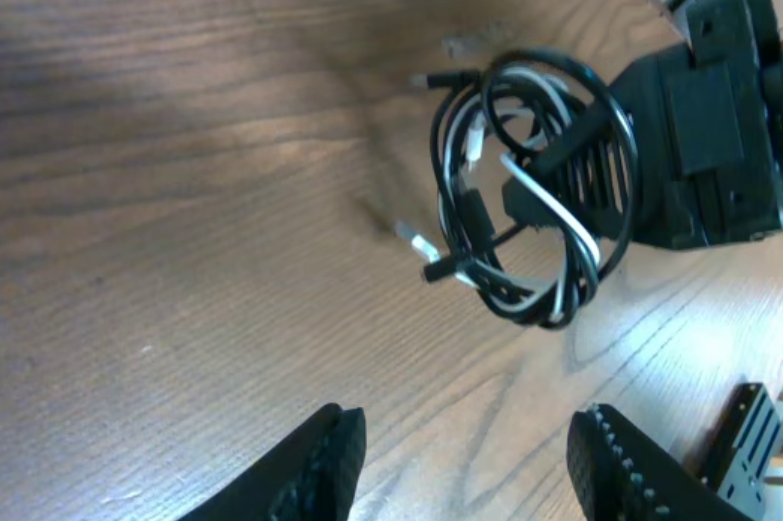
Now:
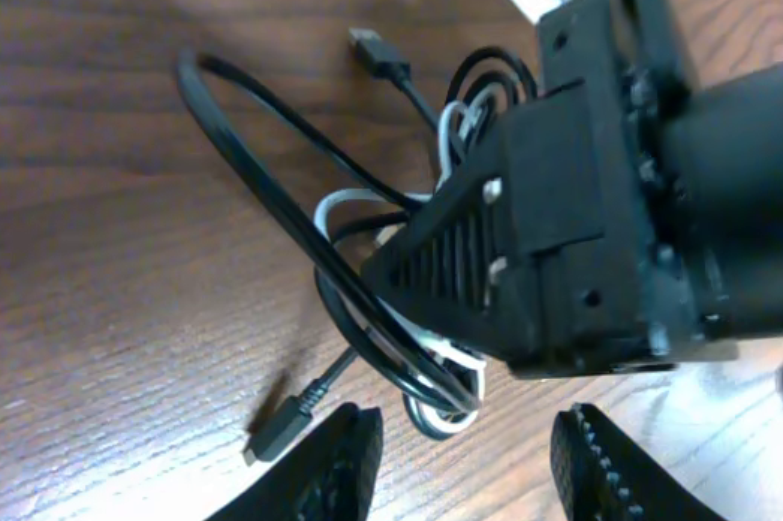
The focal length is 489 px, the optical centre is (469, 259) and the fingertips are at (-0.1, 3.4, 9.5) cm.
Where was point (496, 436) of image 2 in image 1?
[454, 346]
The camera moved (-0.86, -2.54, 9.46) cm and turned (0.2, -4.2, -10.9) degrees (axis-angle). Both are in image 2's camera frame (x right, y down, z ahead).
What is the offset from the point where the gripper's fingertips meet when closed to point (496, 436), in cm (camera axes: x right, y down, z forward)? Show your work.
In image 1: (454, 346)
Lens distortion: small
With the camera's turn undone = (454, 346) rotated by (-0.2, 4.2, 10.9) degrees = (473, 347)
Shift in y = 347 - 436 = -89 px
Pixels from centre = 347 - 259 = 88 px
Depth = (focal length · move down - pixels from centre · move ahead) / shift = (489 · (-2.54) - 88 · 9.46) / (-89) = (-1242.06 - 832.48) / (-89) = -2074.54 / (-89) = 23.3 cm
Right of the camera = (x - centre x) · depth / focal length = (496 - 469) · 23.3 / 489 = 1.3 cm
Down from the camera = (y - centre y) · depth / focal length = (436 - 259) · 23.3 / 489 = 8.4 cm
Offset = (right, down, depth) - fingertips = (1.3, 8.4, 23.3) - (-0.1, 3.4, 9.5) = (1.4, 5.0, 13.8) cm
Between the fingers? no
